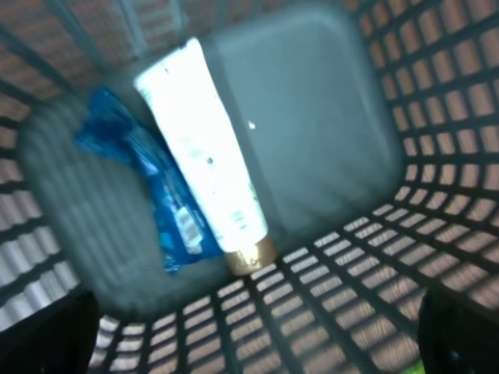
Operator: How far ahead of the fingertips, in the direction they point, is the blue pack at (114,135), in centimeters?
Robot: 20.7 cm
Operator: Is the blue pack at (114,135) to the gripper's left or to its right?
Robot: left
